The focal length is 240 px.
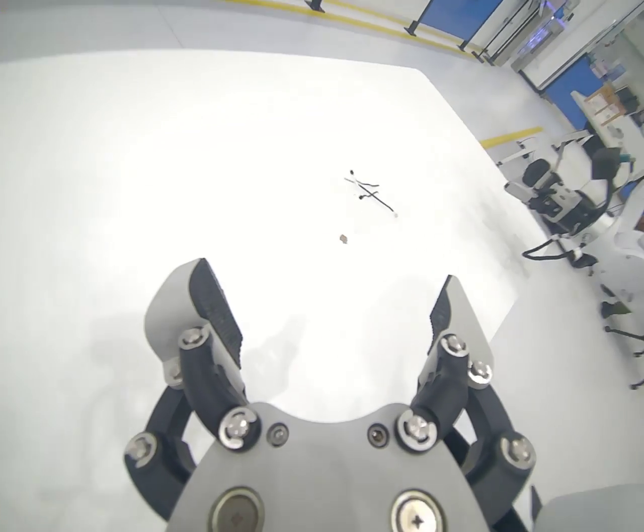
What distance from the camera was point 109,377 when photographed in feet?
0.57

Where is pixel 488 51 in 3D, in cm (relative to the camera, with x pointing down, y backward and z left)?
(-329.7, -338.4, -245.3)

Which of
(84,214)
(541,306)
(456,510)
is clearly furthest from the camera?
(541,306)

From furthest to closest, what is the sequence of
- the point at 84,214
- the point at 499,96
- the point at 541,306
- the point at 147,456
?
the point at 499,96 > the point at 541,306 > the point at 84,214 > the point at 147,456

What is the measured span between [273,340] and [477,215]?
0.47 m

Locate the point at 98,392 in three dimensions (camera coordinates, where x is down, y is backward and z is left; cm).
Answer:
(9.4, -16.7, 17.1)

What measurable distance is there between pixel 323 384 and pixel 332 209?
8.53 inches

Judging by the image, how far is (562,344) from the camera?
1.60 m

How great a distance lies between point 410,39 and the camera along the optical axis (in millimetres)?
2501

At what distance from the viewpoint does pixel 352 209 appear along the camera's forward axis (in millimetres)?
344

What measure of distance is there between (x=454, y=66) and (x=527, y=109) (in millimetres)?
1596

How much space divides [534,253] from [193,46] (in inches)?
68.04

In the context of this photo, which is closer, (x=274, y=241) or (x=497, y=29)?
(x=274, y=241)

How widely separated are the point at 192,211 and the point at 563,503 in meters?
0.66

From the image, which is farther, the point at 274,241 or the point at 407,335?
the point at 407,335

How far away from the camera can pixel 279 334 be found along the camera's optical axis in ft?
0.79

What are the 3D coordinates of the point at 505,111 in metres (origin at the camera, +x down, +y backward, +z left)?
(-1.963, -2.879, -2.250)

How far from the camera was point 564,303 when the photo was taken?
1802 mm

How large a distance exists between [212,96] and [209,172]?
0.422 feet

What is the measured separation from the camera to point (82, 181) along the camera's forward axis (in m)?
0.21

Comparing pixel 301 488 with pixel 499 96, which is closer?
pixel 301 488

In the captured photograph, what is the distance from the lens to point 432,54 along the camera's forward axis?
261.1cm

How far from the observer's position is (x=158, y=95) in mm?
278
